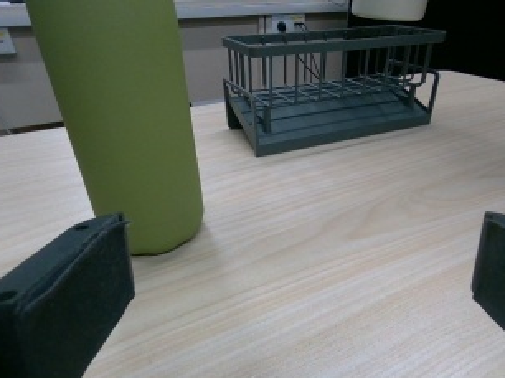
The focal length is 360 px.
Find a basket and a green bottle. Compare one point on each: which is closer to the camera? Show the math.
Basket: pixel (342, 99), depth ~ 43.4 cm
Green bottle: pixel (109, 45), depth ~ 16.6 cm
Comparison: 16.6 < 43.4
Closer: green bottle
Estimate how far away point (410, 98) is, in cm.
43.3
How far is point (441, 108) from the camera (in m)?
0.50
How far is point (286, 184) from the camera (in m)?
0.31
